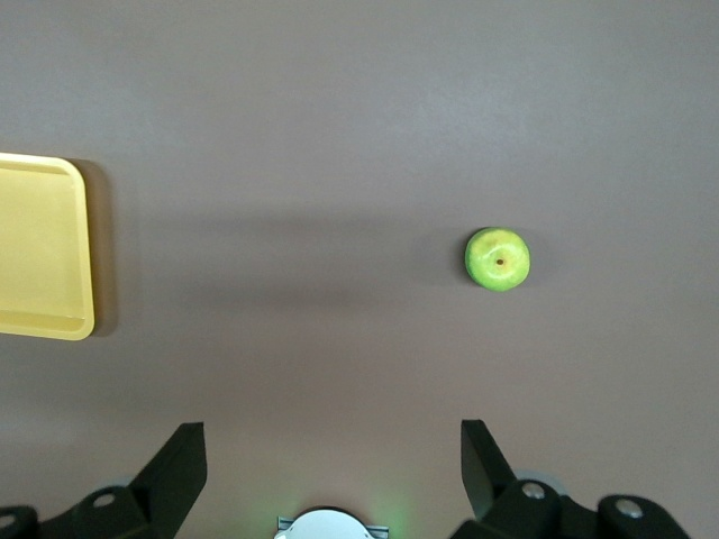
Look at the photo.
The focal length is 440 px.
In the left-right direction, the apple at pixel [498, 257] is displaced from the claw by 18 centimeters right.
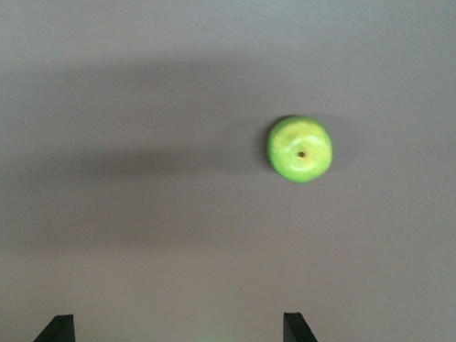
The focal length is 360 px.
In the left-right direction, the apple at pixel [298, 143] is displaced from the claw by 13 centimeters right.
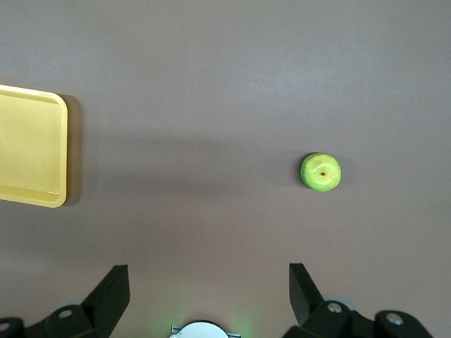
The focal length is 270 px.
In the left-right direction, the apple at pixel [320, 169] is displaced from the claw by 20 centimeters right.
